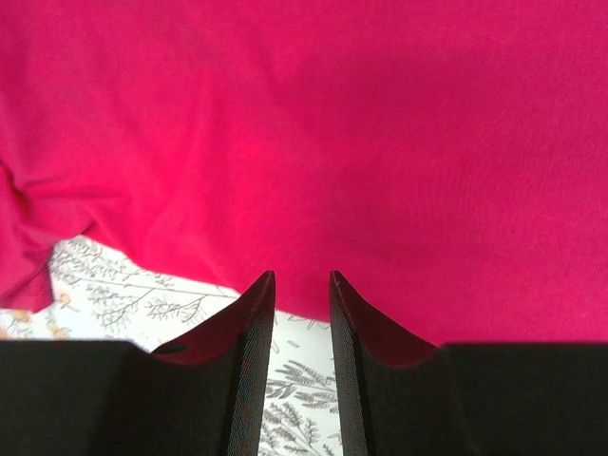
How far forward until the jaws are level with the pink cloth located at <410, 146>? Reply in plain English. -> Looks like 0.054 m.
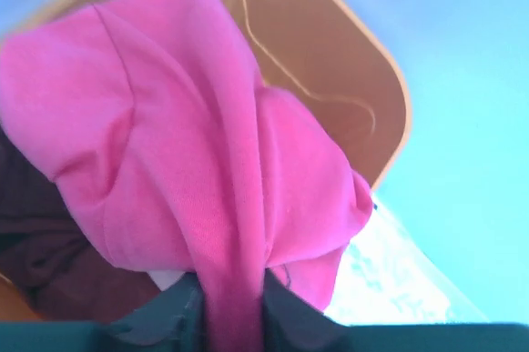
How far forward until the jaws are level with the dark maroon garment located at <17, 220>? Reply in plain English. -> Looks like 0.096 m.
